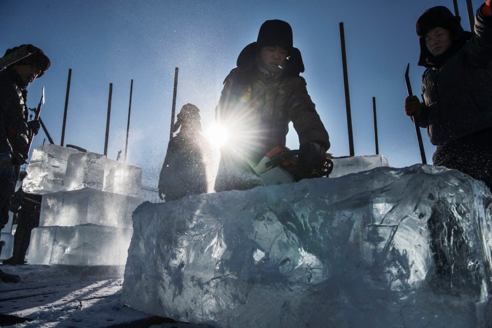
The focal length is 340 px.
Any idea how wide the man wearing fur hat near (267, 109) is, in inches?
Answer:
The man wearing fur hat near (267, 109): about 24.1in.
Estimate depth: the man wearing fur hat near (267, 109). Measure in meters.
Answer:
It's roughly 2.009m from the lens.
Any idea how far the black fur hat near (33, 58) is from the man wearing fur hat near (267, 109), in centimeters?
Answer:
Looks like 173.1cm.
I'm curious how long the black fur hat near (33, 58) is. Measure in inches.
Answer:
That's around 12.9in.
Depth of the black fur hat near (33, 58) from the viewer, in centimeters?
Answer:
238.7cm.
